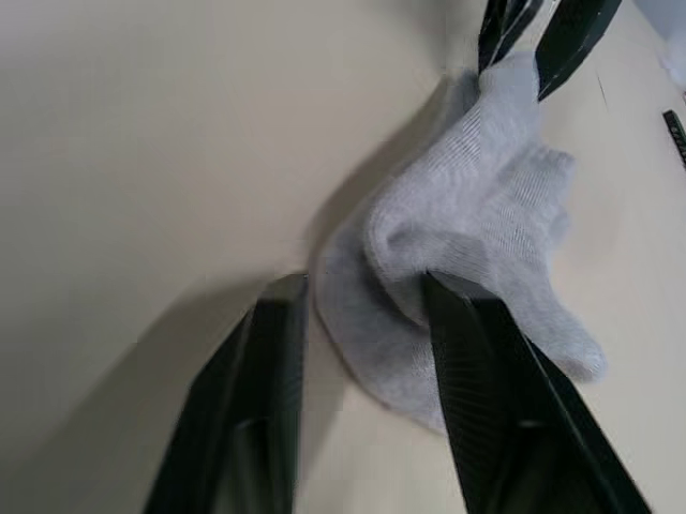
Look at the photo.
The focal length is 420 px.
nearest pick (the surface at column 527, row 208, the surface at column 348, row 272) - The surface at column 348, row 272.
nearest pick (the surface at column 510, row 51, the surface at column 458, row 180) - The surface at column 458, row 180.
nearest pick (the surface at column 345, row 296, the surface at column 157, row 326) - The surface at column 157, row 326.
the surface at column 510, row 51 distance from the surface at column 345, row 296 - 149 mm.
range the surface at column 157, row 326 to the surface at column 527, row 208 - 129 mm.
Euclidean the surface at column 348, row 272–the surface at column 458, row 180 - 45 mm.
the surface at column 251, row 235 distance from lens - 104 mm.
